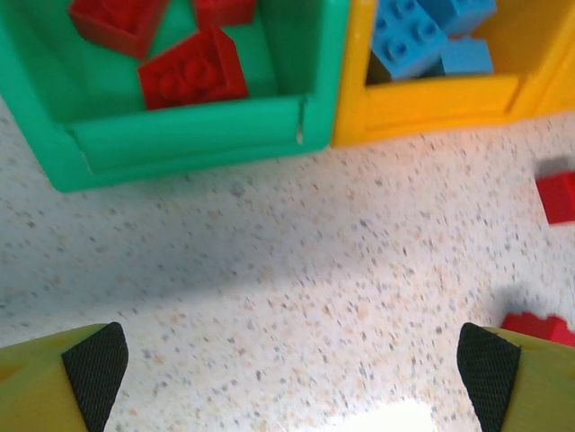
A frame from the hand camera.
depth of pixel (329, 89)
Relative to the camera, pixel (329, 89) sits at a depth of 14.6 cm.
Give the depth of pixel (159, 177) relative to the camera.
Pixel (159, 177) lies at roughly 17.8 cm from the camera.
Where along the depth axis is pixel (266, 279), counting from the camera?
The z-distance from the camera to pixel (266, 279) is 18.1 cm.
Which is nearest the camera out of pixel (57, 392) and pixel (114, 55)?
Of the two, pixel (57, 392) and pixel (114, 55), the one nearest the camera is pixel (57, 392).
How much further away from here is pixel (552, 252) than pixel (420, 47)?
Relative to pixel (420, 47), pixel (552, 252) is further back by 5.8 cm.
What's the length of the vector from pixel (159, 177) to pixel (329, 89)?
The actual distance between pixel (159, 177) and pixel (329, 89) is close to 9.5 cm.
